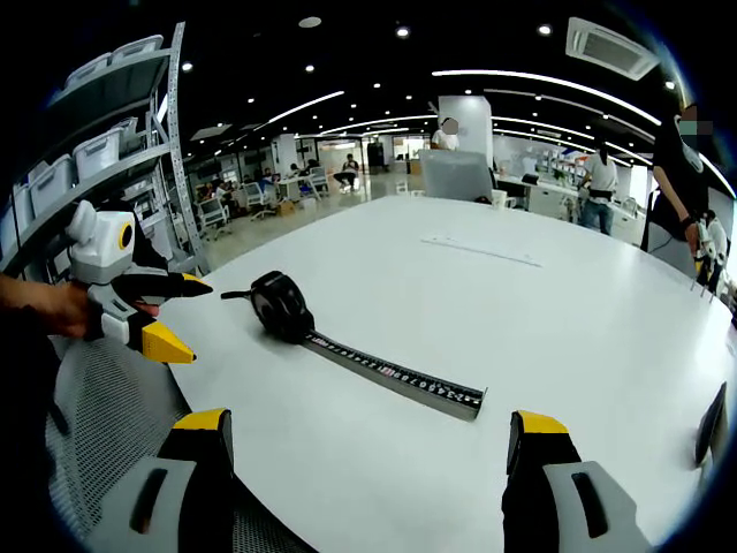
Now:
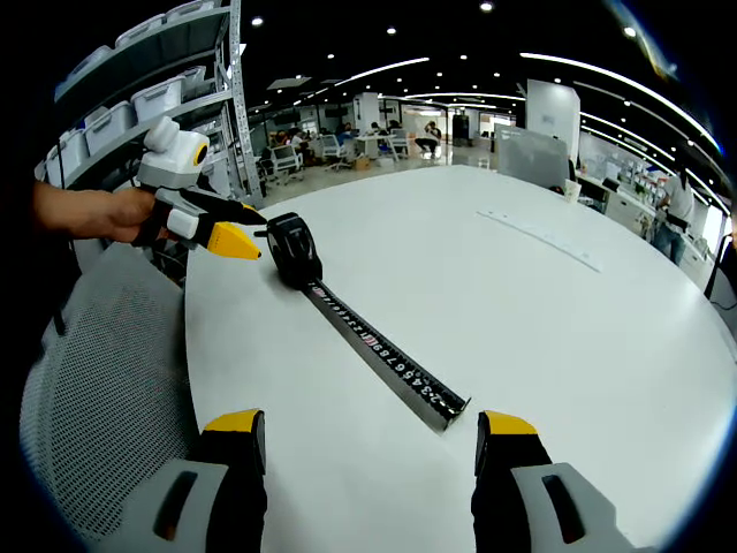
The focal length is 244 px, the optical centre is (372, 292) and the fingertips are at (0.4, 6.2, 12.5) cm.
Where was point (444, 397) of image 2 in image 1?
[466, 394]
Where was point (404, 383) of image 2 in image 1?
[432, 394]
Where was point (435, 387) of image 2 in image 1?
[456, 390]
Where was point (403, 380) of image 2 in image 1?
[430, 393]
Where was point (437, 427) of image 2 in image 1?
[467, 417]
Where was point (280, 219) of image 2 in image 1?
[267, 279]
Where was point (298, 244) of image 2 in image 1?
[293, 302]
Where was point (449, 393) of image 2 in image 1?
[469, 390]
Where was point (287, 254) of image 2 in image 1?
[282, 312]
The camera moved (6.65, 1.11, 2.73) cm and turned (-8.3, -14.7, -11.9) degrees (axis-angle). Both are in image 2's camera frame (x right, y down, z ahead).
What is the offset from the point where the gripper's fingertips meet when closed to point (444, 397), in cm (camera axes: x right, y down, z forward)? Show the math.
In image 1: (466, 394)
Lens distortion: large, but it has little effect on this depth
Corrected for the turn = (466, 394) rotated by (8.3, 14.7, 11.9) degrees = (516, 390)
Disparity in x = 516 - 444 = 72 px
Pixels from centre = 516 - 372 = 144 px
Depth = (focal length * move right - pixels from centre * move ahead) / disparity = (244 * 6.65 - 144 * 2.73) / 72 = (1622.6 - 393.12) / 72 = 1229.48 / 72 = 17.1 cm
Right of the camera ≈ 5.5 cm
Down from the camera ≈ 8.1 cm
Offset = (right, down, depth) - fingertips = (5.5, 8.1, 17.1) - (0.4, 6.2, 12.5) = (5.1, 1.9, 4.6) cm
Between the fingers? no
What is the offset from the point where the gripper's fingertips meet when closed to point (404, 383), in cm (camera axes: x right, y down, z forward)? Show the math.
In image 1: (432, 394)
Lens distortion: small
Corrected for the turn = (432, 394) rotated by (8.3, 14.7, 11.9) degrees = (478, 379)
Disparity in x = 478 - 404 = 74 px
Pixels from centre = 478 - 372 = 106 px
Depth = (focal length * move right - pixels from centre * move ahead) / disparity = (244 * 6.65 - 106 * 2.73) / 74 = (1622.6 - 289.38) / 74 = 1333.22 / 74 = 18.0 cm
Right of the camera ≈ 2.5 cm
Down from the camera ≈ 7.1 cm
Offset = (right, down, depth) - fingertips = (2.5, 7.1, 18.0) - (0.4, 6.2, 12.5) = (2.1, 0.9, 5.5) cm
Between the fingers? no
